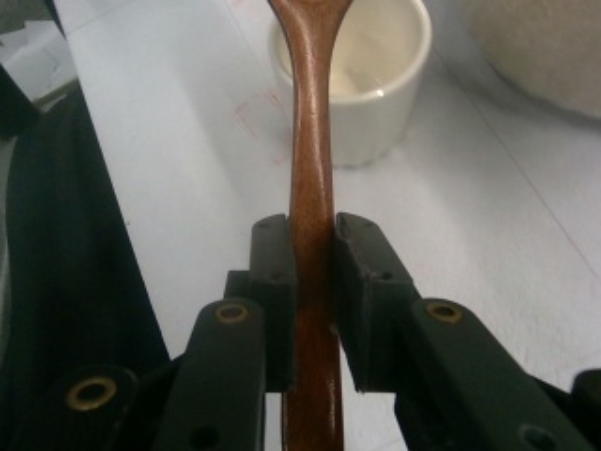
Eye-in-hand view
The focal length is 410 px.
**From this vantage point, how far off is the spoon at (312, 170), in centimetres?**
Approximately 9.7 centimetres

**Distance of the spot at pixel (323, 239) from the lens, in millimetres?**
Approximately 96 millimetres

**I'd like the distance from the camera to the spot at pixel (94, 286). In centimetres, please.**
Approximately 29.0 centimetres

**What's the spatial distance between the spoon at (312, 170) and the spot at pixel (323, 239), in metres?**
Approximately 0.017 metres

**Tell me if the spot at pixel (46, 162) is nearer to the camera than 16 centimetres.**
No

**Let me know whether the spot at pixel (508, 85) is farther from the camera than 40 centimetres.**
No

